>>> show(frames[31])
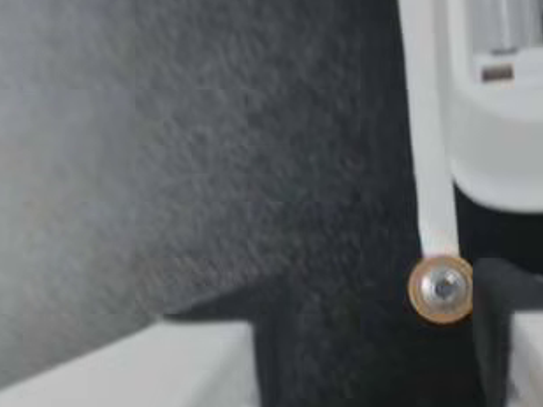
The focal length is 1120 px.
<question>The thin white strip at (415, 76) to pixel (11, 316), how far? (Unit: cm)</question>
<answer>They're about 11.6 cm apart.</answer>
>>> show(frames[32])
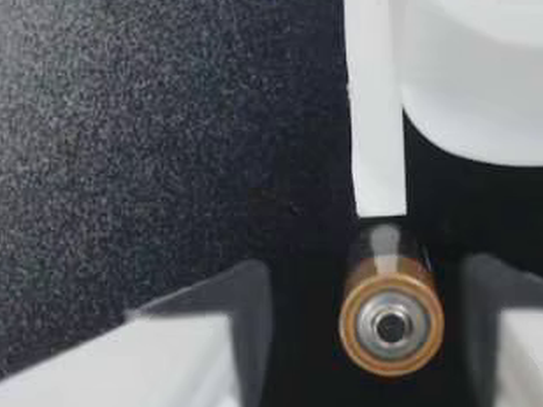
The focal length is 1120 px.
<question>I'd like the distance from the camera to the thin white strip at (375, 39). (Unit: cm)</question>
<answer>18.4 cm or so.</answer>
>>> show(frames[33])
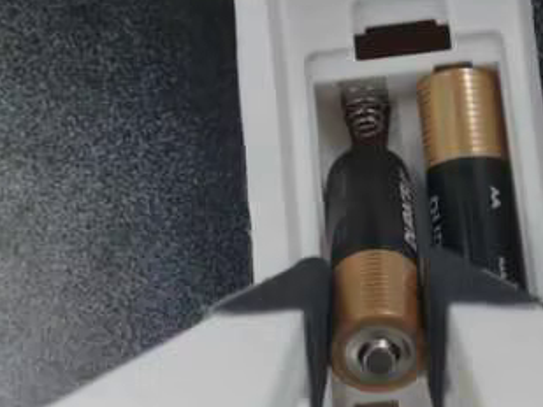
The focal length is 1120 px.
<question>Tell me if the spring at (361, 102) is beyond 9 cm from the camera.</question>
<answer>Yes</answer>
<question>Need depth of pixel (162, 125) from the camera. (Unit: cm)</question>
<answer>It's about 21.0 cm away.</answer>
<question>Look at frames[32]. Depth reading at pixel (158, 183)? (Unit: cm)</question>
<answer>I'd estimate 19.1 cm.</answer>
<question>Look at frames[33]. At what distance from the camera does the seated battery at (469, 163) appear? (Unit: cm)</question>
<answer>That's 17.5 cm.</answer>
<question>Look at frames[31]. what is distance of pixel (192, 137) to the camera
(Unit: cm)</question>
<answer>Its depth is about 27.9 cm.</answer>
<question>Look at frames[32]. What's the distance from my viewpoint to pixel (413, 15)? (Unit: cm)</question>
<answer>That's 16.5 cm.</answer>
